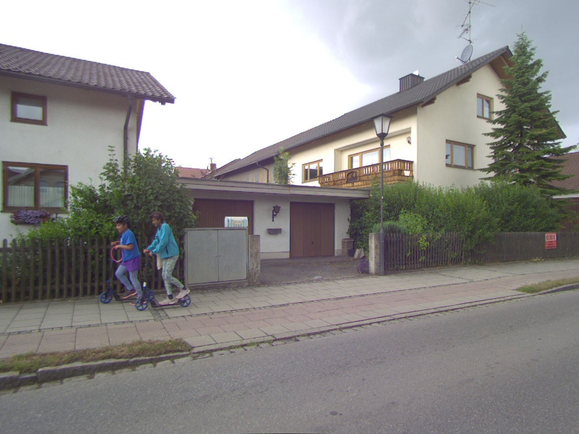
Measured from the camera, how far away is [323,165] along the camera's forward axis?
23425mm

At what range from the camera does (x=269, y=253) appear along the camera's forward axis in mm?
14377

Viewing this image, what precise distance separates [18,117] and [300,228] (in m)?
10.1

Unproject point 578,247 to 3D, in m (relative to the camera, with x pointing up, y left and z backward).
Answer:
(-1.29, -12.65, -15.72)

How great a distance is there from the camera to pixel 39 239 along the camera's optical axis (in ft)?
19.7

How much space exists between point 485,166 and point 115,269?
1672cm

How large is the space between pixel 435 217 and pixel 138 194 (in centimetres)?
979

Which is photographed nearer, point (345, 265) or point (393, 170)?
point (345, 265)

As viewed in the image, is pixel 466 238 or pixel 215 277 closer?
pixel 215 277

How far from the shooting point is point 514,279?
8.95m

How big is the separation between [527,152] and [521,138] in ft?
2.35

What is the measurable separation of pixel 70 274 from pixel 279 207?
921 centimetres

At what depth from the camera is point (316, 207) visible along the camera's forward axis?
15.8 metres

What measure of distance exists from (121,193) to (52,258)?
63.4 inches

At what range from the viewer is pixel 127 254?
5921 millimetres

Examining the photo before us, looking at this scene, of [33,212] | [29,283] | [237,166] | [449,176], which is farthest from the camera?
[237,166]

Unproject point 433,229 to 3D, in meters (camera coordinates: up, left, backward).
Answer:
(-0.41, -4.92, -12.22)

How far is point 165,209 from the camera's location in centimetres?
714

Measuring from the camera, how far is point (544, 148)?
51.1 ft

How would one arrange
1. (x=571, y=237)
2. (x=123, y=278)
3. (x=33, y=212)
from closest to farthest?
(x=123, y=278), (x=33, y=212), (x=571, y=237)

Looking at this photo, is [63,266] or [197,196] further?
[197,196]

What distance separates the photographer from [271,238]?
1446 cm

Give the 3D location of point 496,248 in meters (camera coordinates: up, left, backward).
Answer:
(-1.08, -7.32, -12.64)
